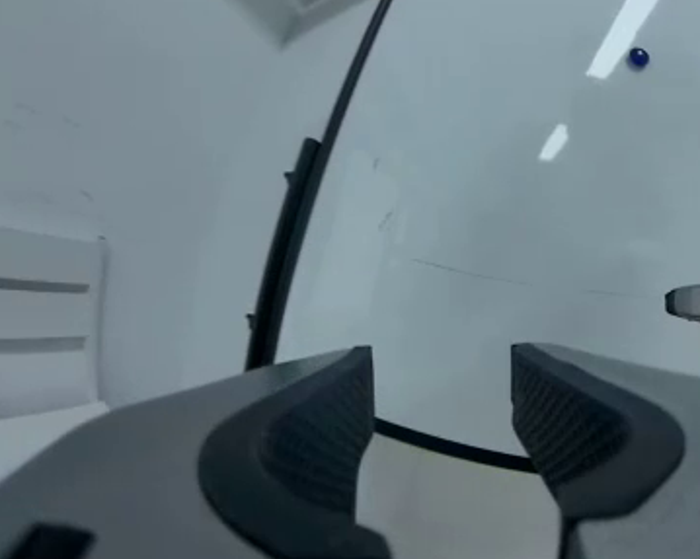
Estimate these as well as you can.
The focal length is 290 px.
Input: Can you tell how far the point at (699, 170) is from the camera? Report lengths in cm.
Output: 17.6 centimeters
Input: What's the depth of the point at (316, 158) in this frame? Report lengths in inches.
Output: 15.3 inches
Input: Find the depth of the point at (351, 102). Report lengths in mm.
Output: 373 millimeters
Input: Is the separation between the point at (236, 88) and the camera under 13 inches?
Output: No
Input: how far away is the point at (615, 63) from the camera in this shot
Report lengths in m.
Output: 0.208 meters
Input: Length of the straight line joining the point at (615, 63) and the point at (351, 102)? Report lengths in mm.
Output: 376 millimeters
